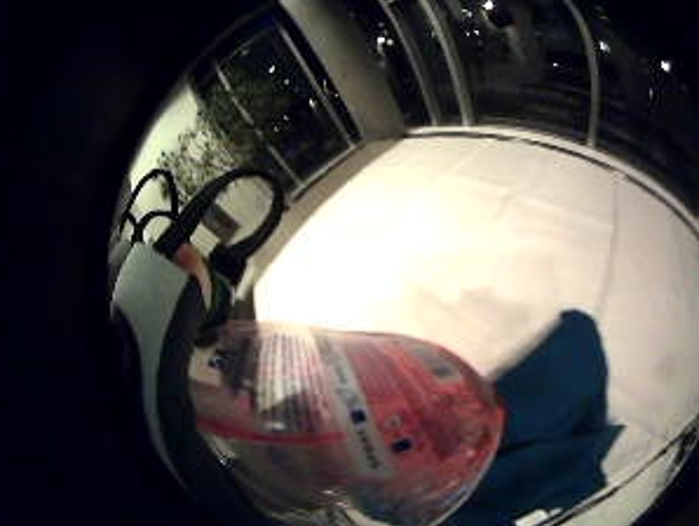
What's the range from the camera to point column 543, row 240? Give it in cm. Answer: Looks like 18.3 centimeters.
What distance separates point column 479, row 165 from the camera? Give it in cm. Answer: Approximately 36.0 centimeters.
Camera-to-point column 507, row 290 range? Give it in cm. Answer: Point column 507, row 290 sits about 19.2 centimeters away.
